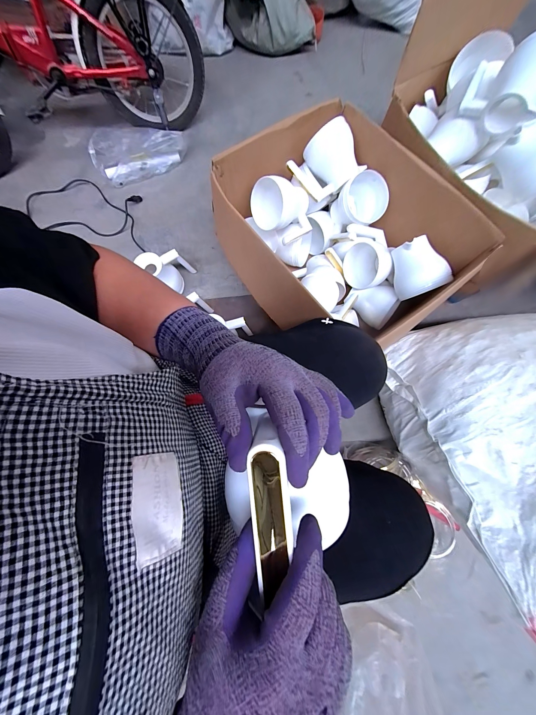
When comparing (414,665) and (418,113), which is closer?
(414,665)

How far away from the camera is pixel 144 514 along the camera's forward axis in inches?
6.36

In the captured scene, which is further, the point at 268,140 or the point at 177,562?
the point at 268,140

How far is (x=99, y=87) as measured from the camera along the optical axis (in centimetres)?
91.7

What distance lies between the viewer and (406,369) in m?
0.711

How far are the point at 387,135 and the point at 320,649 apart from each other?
3.251 ft

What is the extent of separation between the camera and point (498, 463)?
549 mm

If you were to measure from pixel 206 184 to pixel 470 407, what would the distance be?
1193 mm

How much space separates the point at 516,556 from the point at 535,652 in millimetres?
657

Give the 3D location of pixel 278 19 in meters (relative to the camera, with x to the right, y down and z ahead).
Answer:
(0.047, -1.526, 1.138)

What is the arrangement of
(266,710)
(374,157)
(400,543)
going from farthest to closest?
1. (374,157)
2. (400,543)
3. (266,710)

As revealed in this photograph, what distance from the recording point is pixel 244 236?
666 millimetres

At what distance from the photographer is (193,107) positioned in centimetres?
106.8

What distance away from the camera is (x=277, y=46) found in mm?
1214

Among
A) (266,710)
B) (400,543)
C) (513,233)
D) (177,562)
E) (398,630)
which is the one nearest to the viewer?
(266,710)

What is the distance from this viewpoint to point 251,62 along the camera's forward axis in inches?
45.66

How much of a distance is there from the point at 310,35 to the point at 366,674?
2.198 metres

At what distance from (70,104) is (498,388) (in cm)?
187.7

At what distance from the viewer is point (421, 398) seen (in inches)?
25.73

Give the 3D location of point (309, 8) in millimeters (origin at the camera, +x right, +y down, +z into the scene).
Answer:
(192, -1621, 1172)

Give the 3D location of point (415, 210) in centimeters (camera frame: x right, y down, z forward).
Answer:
(44.7, -44.5, 76.3)

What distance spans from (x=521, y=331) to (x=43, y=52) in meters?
1.650

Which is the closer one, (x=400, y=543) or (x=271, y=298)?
(x=400, y=543)
